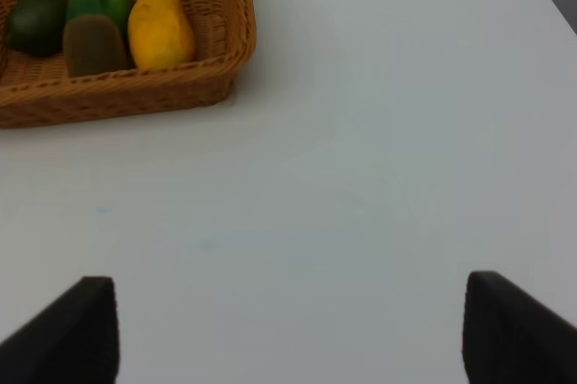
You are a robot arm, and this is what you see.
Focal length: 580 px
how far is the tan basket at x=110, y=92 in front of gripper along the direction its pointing 35.5 centimetres
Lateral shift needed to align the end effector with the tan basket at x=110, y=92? Left by 13.3 centimetres
